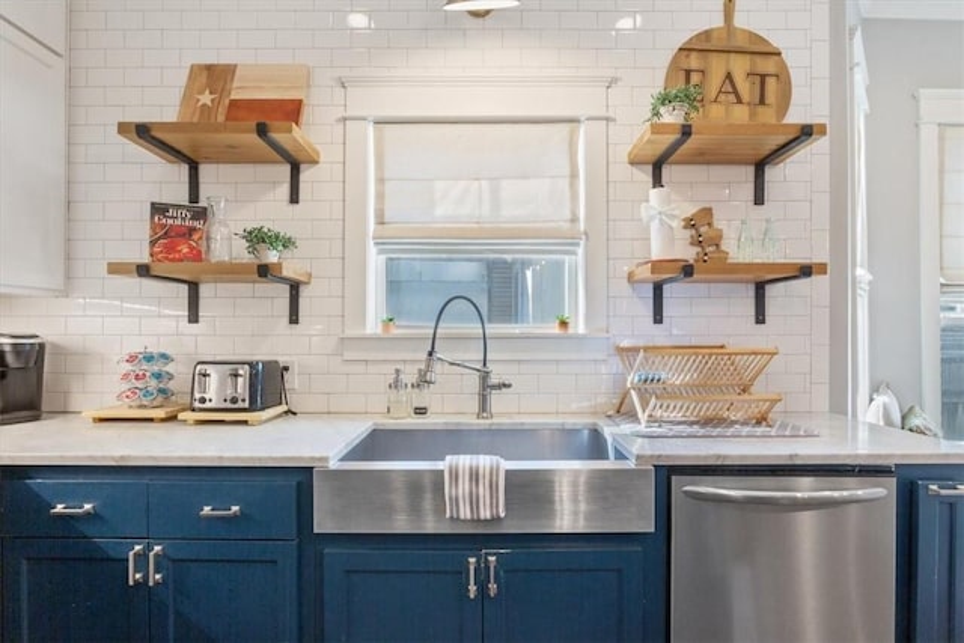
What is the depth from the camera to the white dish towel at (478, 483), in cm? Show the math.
Edges: (474, 454), (474, 521)
Actual span across the line of sight: about 17.5 cm
Span in pixels = 521 - 454 = 67 px
Focal length: about 590 px
Depth = focal length * actual span / span in pixels = 590 * 17.5 / 67 = 154.1 cm
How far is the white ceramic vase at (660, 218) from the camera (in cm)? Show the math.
Edges: (655, 187), (661, 259)
Actual span across the line of sight: about 26.0 cm
Span in pixels = sqrt((661 - 655)^2 + (259 - 187)^2) = 72 px
Depth = focal length * actual span / span in pixels = 590 * 26.0 / 72 = 213.1 cm
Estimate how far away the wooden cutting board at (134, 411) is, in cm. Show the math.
Edges: (83, 414), (184, 411)
Actual span across the line of sight: about 35.4 cm
Span in pixels = sqrt((184 - 83)^2 + (414 - 411)^2) = 101 px
Depth = focal length * actual span / span in pixels = 590 * 35.4 / 101 = 206.8 cm
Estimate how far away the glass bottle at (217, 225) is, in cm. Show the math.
Edges: (219, 196), (220, 261)
Actual span across the line of sight: about 23.6 cm
Span in pixels = sqrt((220 - 219)^2 + (261 - 196)^2) = 65 px
Depth = focal length * actual span / span in pixels = 590 * 23.6 / 65 = 214.2 cm
